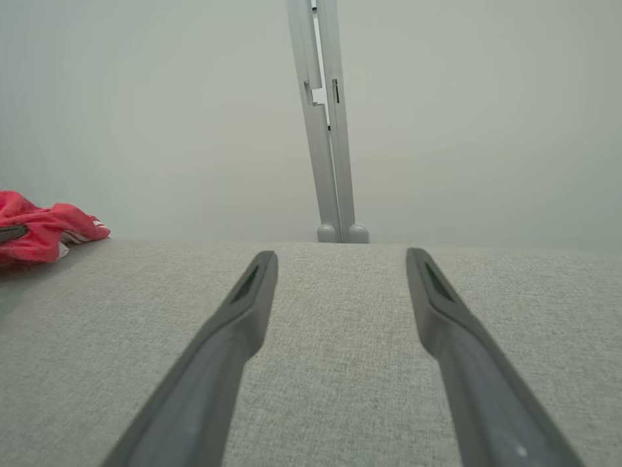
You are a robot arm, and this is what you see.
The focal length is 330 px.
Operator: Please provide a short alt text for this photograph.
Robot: Two gripper fingers extend over a plain textured surface, with a crumpled item of fabric at the left edge.
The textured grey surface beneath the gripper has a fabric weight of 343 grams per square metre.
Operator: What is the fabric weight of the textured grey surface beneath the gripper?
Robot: The textured grey surface has a fabric weight of 343 grams per square metre.
Operator: Looking from the camera, how much further away is the point at (361, 119) than the garment near (33, 228) (m)? Number only.
Robot: 0.191
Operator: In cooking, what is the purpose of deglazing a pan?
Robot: To loosen browned bits for a sauce
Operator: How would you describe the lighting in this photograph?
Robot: Soft, even and diffuse
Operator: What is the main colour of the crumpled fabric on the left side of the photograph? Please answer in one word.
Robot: Red
